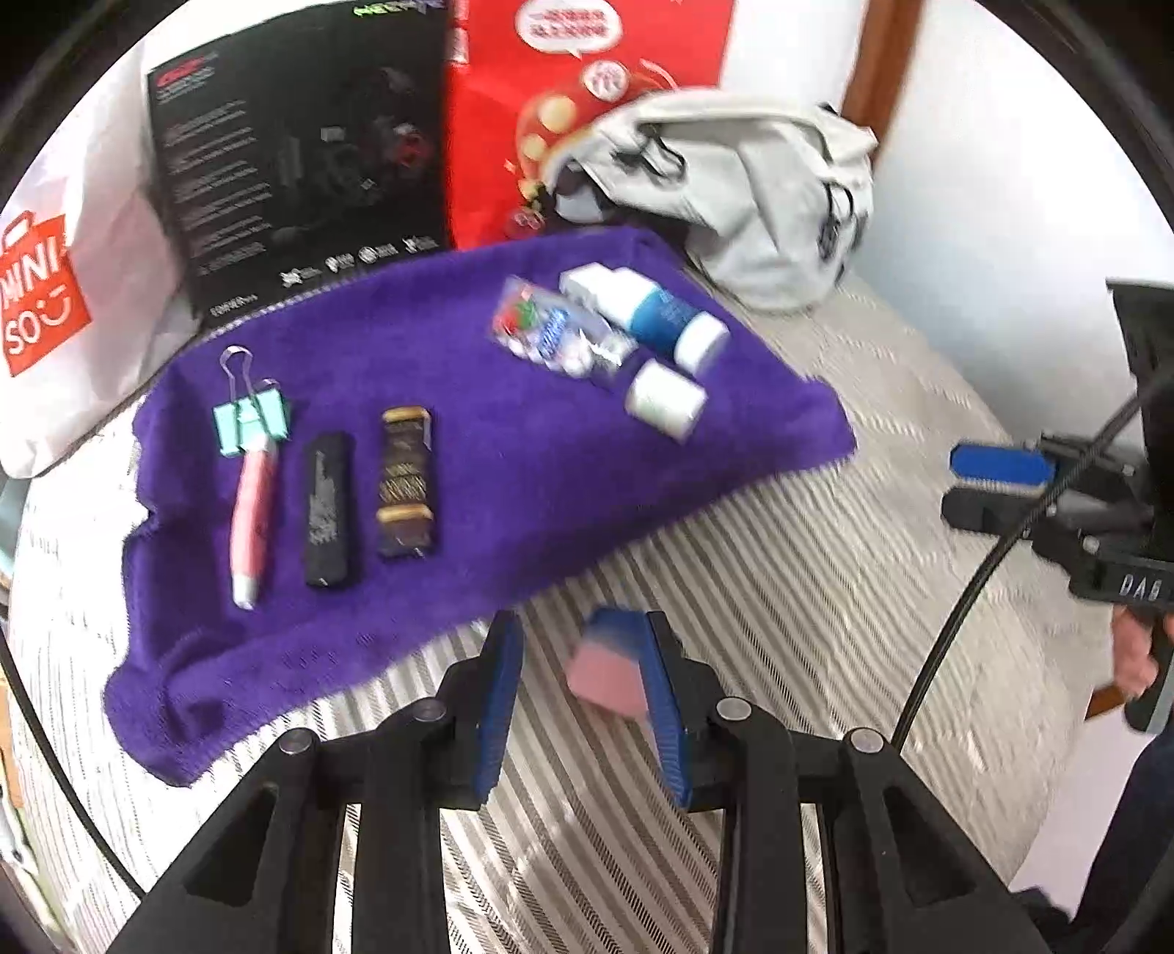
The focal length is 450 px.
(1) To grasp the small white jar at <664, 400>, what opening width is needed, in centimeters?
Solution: about 4 centimeters
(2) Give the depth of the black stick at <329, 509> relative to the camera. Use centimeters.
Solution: about 17 centimeters
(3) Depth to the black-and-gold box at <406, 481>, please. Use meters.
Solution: about 0.18 meters
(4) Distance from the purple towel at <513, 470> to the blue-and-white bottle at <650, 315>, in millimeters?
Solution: about 121 millimeters
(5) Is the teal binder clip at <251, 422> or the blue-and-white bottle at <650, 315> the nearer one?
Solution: the teal binder clip
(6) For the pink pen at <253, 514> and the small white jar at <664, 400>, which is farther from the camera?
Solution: the small white jar
